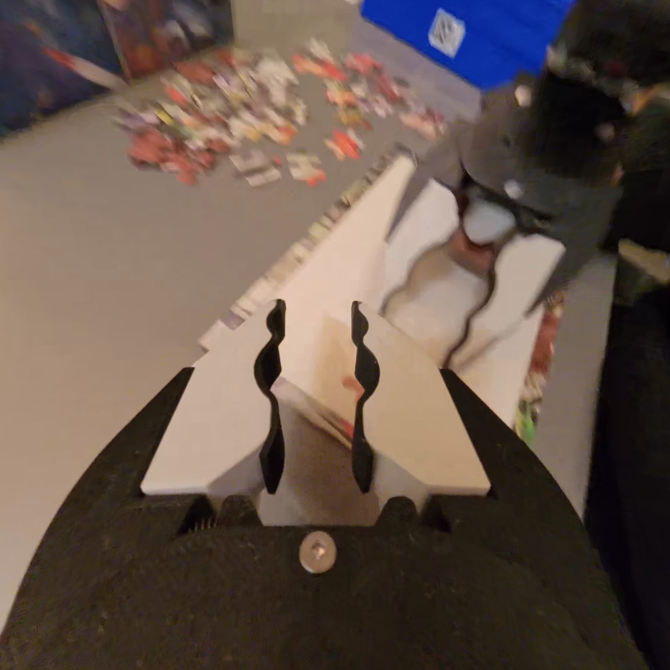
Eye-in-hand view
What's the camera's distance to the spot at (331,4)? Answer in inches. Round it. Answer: About 18 in.
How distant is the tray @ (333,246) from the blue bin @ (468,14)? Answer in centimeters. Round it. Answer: About 40 cm.
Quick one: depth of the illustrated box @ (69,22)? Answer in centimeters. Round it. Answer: About 22 cm.
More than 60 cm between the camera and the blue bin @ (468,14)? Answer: Nope.
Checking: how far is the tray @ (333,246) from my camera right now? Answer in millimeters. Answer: About 254 mm.
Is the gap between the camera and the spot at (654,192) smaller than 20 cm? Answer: Nope.
